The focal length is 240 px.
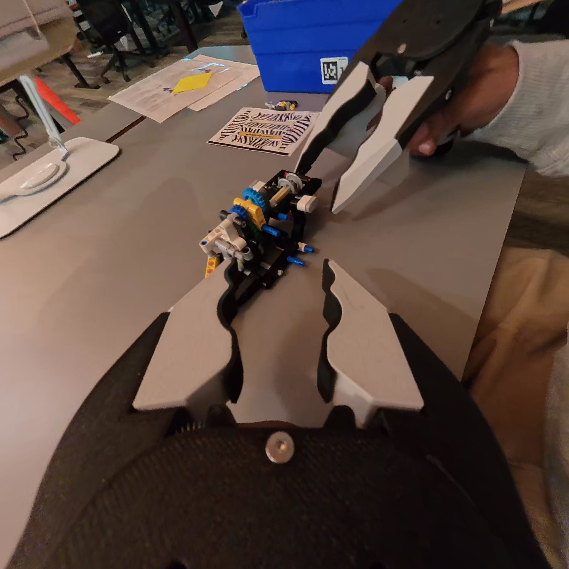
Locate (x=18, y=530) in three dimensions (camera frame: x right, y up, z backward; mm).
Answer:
(-161, -149, -145)

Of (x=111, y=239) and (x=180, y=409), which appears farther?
(x=111, y=239)

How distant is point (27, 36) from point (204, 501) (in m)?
0.48

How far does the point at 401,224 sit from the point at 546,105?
124 mm

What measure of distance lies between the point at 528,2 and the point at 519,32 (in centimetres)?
203.7

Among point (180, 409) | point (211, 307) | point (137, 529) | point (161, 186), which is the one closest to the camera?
point (137, 529)

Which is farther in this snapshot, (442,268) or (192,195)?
(192,195)

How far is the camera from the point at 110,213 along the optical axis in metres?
0.31

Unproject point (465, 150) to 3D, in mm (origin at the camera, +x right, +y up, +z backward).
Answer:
(189, 139, -249)

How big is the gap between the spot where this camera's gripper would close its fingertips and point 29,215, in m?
0.41

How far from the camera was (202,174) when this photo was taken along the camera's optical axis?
317mm

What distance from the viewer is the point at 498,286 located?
0.19 meters

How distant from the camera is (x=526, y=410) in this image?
14.4 cm

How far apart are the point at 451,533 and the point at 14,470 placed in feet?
0.85

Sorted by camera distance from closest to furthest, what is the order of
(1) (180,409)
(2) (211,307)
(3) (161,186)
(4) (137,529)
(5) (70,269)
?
1. (4) (137,529)
2. (1) (180,409)
3. (2) (211,307)
4. (5) (70,269)
5. (3) (161,186)

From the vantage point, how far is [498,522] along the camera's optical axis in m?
0.04

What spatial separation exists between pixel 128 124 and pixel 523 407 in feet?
2.15

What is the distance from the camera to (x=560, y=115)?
17.8 cm

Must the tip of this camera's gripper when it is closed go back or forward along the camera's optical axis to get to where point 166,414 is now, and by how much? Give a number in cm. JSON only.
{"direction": "back", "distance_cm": 9.3}

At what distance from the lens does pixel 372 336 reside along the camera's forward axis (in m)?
0.08

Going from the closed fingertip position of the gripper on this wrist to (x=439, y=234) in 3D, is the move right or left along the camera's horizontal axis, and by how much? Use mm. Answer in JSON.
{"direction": "right", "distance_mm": 132}

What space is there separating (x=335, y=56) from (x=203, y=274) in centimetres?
34.8

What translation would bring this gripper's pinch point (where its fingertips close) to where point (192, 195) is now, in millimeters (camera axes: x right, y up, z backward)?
(-114, 96, -143)

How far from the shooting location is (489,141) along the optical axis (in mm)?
214

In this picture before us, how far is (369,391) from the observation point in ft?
0.21

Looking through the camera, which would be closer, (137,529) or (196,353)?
(137,529)

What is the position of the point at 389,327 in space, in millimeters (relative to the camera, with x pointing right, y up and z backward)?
(38, -15, -86)
